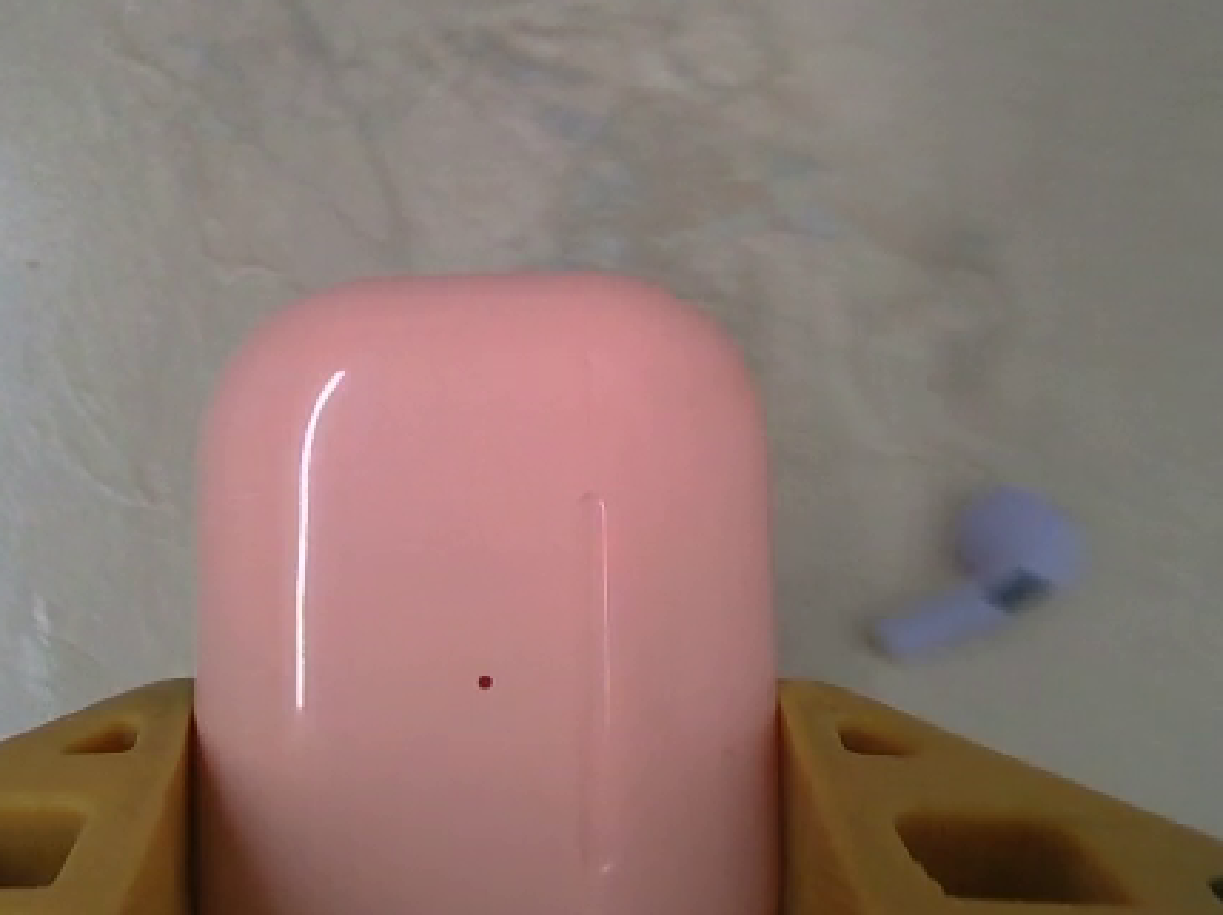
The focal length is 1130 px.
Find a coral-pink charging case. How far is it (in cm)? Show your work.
Pixel: (488, 671)
Edges: (200, 651), (773, 651)
Size in pixels = 773 − 200 = 573 px
Physical size ≈ 4.2 cm
Distance from the camera = focal length × physical size ÷ size in pixels = 1130 × 4.2 ÷ 573 = 8.3 cm
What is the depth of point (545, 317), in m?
0.084
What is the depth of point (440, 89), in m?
0.179
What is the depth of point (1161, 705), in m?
0.169
